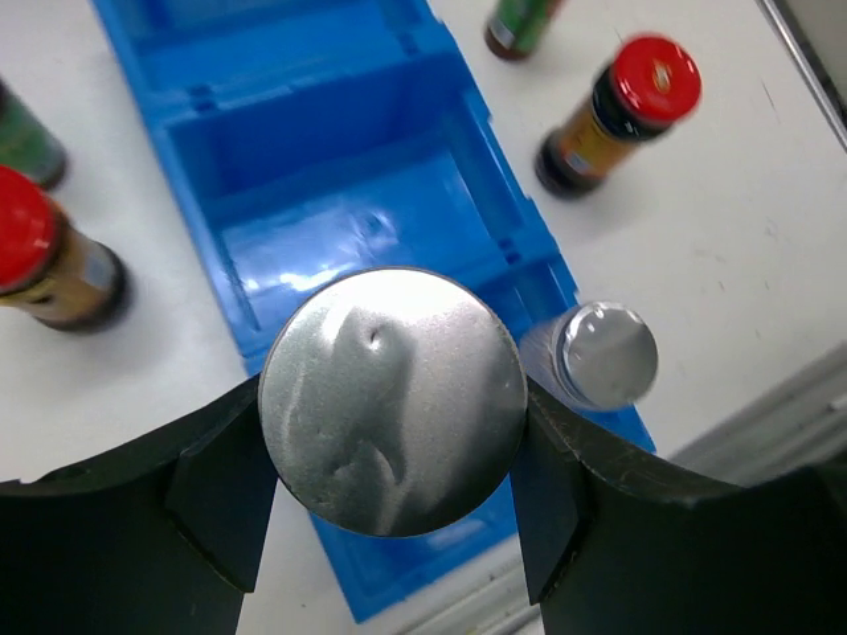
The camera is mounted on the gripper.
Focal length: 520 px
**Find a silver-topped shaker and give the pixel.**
(391,396)

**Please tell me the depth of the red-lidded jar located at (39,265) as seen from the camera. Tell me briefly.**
About 25.2 centimetres.

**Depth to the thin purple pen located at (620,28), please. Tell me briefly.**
I don't see any thin purple pen in this image.

